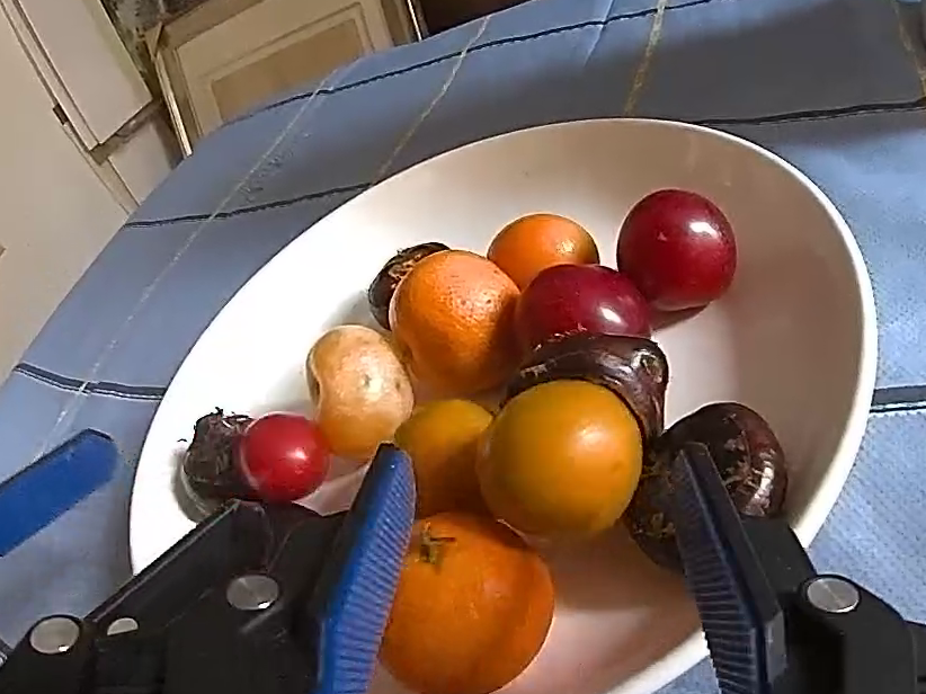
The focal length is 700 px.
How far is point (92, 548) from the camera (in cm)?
25.6
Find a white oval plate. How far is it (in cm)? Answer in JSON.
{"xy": [785, 345], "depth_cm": 19.3}
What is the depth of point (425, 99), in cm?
48.2
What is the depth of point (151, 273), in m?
0.443
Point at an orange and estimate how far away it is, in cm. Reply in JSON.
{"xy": [472, 610], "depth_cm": 13.5}
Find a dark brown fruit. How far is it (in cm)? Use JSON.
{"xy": [629, 365], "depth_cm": 17.4}
